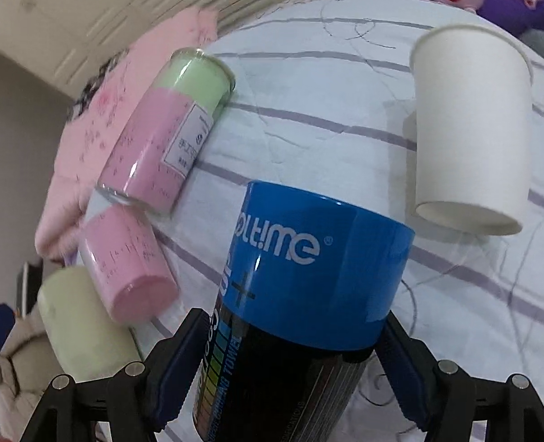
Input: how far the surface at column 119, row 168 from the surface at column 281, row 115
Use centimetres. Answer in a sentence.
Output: The vector from the surface at column 119, row 168 to the surface at column 281, row 115 has a length of 12.5 centimetres.
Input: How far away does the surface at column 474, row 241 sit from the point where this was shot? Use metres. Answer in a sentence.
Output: The depth of the surface at column 474, row 241 is 0.114 metres.
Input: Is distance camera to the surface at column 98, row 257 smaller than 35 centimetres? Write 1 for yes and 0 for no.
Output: 1
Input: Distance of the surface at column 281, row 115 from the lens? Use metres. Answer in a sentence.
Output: The range from the camera to the surface at column 281, row 115 is 0.201 metres.
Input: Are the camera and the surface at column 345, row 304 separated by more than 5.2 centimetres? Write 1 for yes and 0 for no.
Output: 1
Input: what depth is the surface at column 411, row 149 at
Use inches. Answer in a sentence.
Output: From the lens, the surface at column 411, row 149 is about 5.8 inches away.
